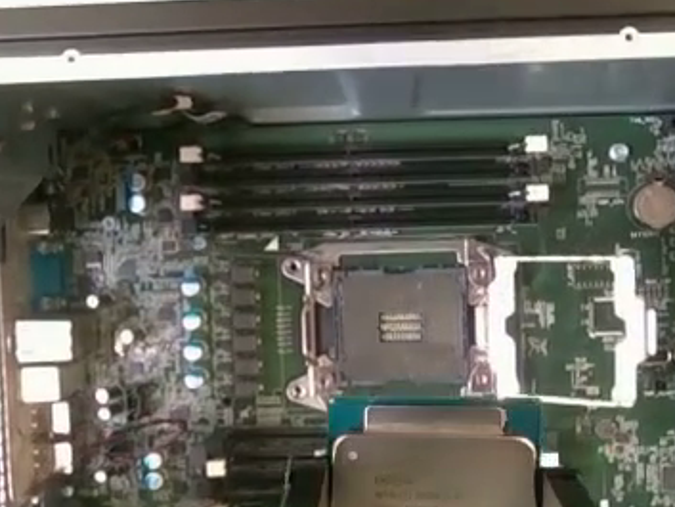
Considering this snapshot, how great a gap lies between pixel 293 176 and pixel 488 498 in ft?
0.678

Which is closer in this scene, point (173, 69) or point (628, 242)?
point (173, 69)

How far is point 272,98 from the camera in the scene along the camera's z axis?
309 mm

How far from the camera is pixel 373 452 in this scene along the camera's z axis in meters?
0.159

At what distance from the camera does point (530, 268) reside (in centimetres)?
33.2

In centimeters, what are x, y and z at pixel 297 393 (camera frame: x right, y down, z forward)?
(-1.8, 6.3, 34.0)

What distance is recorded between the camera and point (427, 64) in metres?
0.187

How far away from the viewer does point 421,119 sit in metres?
0.335

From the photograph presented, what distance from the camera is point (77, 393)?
1.110 ft

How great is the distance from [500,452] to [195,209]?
20.4 centimetres

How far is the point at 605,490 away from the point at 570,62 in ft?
0.727

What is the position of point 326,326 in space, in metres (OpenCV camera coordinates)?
(-0.005, 0.032, 0.338)

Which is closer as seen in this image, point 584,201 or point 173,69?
point 173,69

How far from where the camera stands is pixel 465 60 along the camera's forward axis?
0.613 feet

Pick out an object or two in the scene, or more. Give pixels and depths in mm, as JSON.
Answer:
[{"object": "raised load plate", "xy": [580, 328], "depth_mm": 332}]

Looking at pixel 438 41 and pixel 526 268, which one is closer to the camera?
pixel 438 41

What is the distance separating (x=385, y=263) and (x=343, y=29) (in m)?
0.161

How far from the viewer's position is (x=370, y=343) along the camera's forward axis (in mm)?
337
